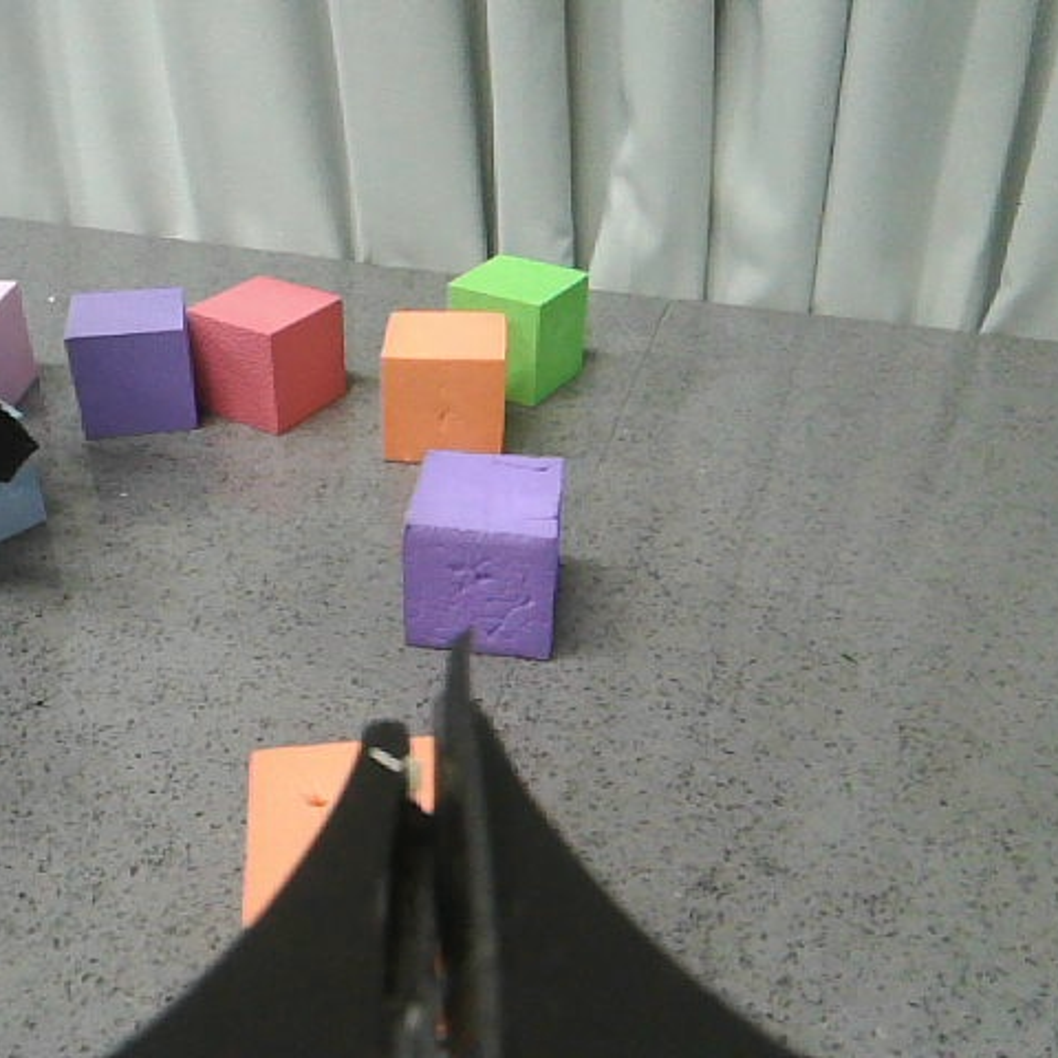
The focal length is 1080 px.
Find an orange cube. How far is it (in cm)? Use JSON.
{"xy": [444, 358], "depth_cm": 53.0}
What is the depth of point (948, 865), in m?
0.347
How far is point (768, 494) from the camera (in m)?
0.535
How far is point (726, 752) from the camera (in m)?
0.389
